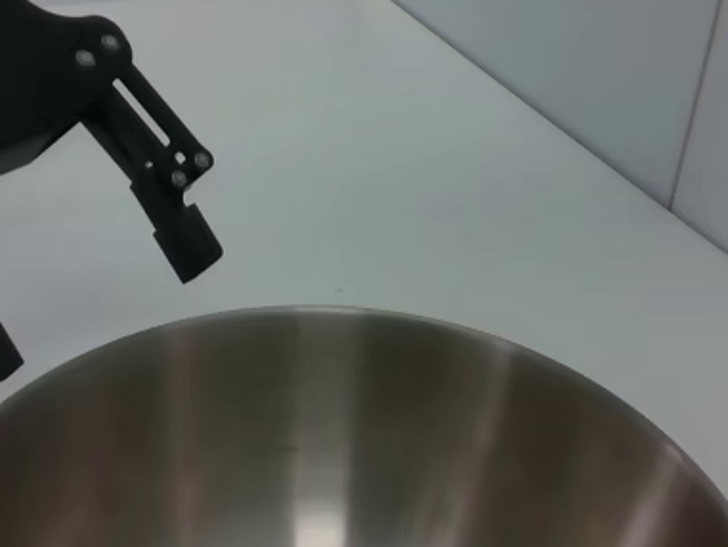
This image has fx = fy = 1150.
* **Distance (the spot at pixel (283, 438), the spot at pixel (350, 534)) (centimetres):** 3.9
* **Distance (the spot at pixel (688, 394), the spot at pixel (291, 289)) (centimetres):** 18.8
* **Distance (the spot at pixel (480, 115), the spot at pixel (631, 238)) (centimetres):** 16.2
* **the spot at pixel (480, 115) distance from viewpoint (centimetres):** 74.2
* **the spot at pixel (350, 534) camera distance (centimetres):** 38.9
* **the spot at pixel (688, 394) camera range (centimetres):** 50.5
